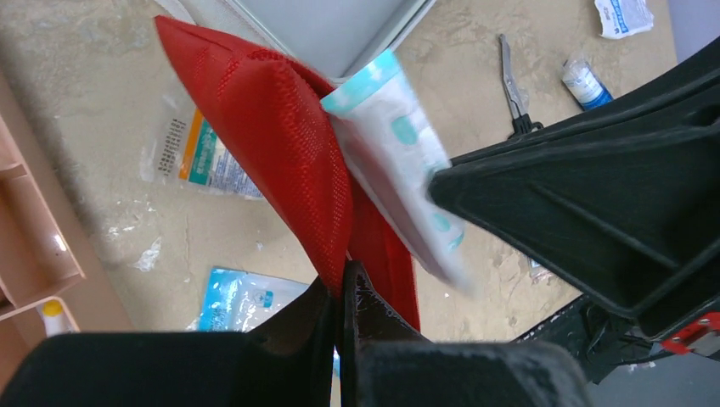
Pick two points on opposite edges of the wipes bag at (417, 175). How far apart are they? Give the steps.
Real span ≈ 3.5 cm
Edges: (372, 200), (448, 160)
Span in pixels = √((448 - 372)² + (200 - 160)²) = 86 px
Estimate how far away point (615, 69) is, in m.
0.51
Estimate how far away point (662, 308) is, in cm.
11.2
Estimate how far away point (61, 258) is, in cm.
25.7
